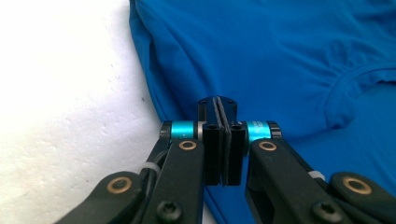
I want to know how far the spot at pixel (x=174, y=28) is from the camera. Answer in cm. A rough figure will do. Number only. 13
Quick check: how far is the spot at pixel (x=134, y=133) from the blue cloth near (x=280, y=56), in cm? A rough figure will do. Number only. 13
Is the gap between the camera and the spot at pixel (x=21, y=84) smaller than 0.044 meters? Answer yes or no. no
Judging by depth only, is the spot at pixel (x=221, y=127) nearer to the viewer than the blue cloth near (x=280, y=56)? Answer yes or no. yes
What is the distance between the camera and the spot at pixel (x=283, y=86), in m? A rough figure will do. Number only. 0.16
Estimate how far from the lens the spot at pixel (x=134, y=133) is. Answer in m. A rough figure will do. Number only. 0.11
